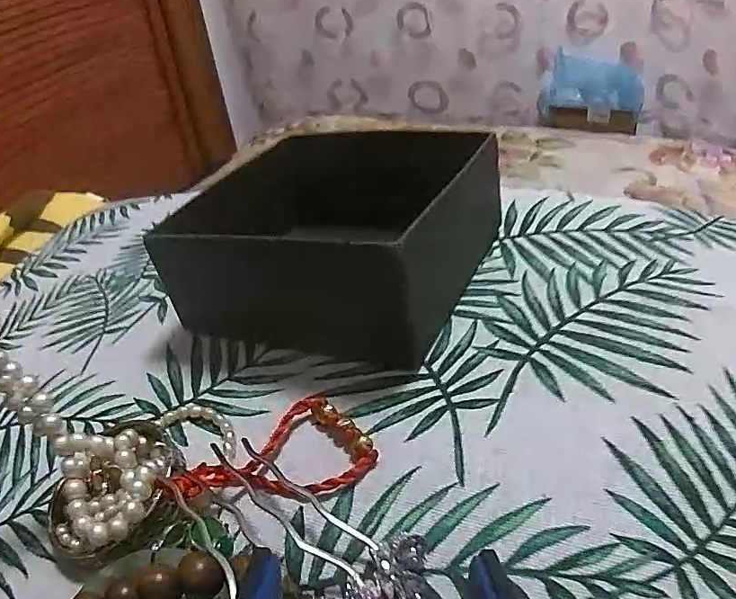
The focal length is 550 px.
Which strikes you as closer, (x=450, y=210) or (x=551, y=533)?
(x=551, y=533)

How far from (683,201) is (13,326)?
109.2cm

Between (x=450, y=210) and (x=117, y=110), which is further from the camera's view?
(x=117, y=110)

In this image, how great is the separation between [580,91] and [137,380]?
1.97 m

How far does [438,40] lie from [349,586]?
7.045ft

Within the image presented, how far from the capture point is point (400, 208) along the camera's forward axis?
31.4 centimetres

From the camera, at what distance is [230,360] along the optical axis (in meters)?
0.25

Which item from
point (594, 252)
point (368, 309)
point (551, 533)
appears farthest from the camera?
point (594, 252)

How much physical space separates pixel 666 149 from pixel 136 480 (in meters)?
1.36

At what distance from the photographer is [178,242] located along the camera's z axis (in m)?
0.23

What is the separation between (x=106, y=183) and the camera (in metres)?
1.14

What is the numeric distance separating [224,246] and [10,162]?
0.95 metres

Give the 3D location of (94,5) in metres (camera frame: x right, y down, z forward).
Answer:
(-0.603, -0.710, 1.029)

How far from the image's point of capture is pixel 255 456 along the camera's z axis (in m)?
0.19

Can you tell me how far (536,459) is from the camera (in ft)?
0.56

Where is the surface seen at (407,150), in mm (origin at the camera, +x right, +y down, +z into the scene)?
(21, -83, 298)

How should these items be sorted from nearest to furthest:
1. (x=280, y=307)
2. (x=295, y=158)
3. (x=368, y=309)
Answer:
1. (x=368, y=309)
2. (x=280, y=307)
3. (x=295, y=158)

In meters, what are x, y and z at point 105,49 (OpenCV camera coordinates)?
(-0.588, -0.612, 1.089)

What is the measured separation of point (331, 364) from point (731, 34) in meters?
2.09

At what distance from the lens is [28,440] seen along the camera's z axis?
227 mm

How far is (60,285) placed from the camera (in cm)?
36.5

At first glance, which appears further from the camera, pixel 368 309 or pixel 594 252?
pixel 594 252

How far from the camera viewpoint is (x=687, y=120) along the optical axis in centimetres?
175.2
